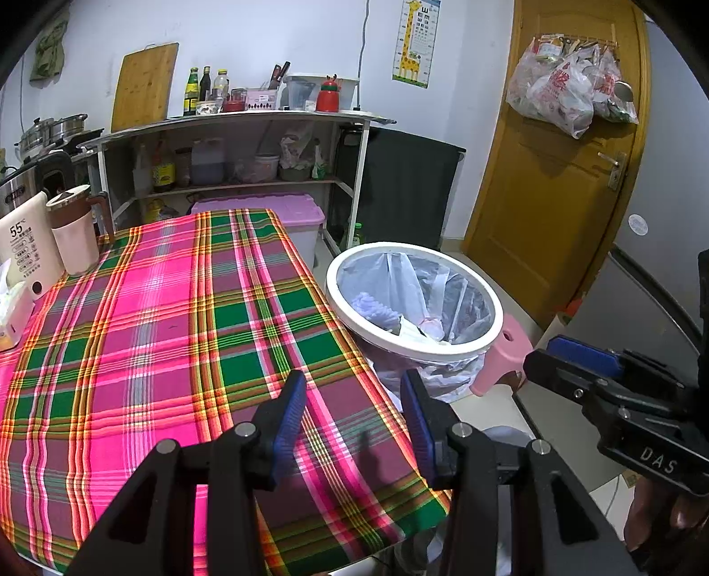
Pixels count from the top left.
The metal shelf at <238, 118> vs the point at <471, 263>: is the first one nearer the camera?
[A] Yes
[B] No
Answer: [A] Yes
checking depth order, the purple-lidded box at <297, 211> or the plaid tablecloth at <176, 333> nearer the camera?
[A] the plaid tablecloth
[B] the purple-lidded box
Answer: [A] the plaid tablecloth
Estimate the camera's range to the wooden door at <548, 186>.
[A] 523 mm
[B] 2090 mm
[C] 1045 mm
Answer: [C] 1045 mm
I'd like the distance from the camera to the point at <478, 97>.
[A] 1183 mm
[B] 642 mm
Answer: [A] 1183 mm
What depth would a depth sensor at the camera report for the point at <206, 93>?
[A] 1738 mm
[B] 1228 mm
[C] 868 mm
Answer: [C] 868 mm
